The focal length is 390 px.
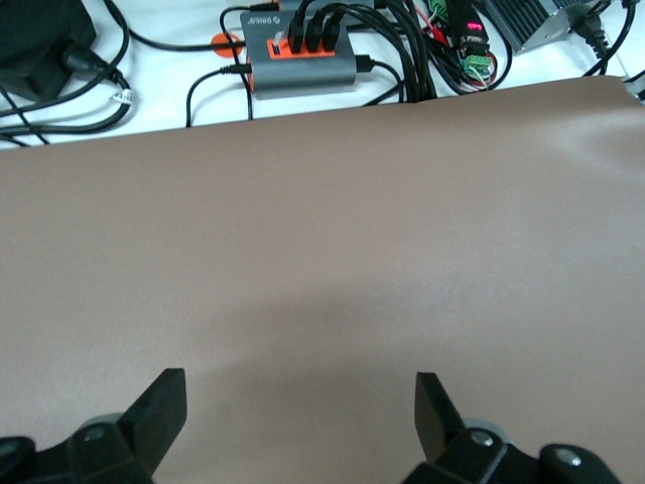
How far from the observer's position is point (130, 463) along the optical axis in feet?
0.28

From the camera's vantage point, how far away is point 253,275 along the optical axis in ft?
0.94

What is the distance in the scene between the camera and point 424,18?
41.0cm

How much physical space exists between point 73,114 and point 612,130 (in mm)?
519

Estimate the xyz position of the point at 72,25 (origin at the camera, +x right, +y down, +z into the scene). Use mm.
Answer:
(-208, -181, 318)

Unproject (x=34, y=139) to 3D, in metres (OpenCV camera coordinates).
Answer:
(-0.237, -0.087, 0.315)

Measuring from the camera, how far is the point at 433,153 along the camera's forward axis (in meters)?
0.35

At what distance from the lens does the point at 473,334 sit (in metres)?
0.31

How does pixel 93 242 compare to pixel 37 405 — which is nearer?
pixel 37 405

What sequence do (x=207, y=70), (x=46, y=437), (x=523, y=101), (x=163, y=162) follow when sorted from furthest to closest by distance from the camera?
1. (x=523, y=101)
2. (x=207, y=70)
3. (x=163, y=162)
4. (x=46, y=437)

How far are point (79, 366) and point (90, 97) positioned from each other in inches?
8.83

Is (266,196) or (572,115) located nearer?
(266,196)

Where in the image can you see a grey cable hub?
[302, 62]

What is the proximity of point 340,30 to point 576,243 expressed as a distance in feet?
0.98

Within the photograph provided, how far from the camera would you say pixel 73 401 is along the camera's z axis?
240mm

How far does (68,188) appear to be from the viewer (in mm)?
277

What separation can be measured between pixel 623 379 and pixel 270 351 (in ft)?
0.97

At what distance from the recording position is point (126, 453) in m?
0.09
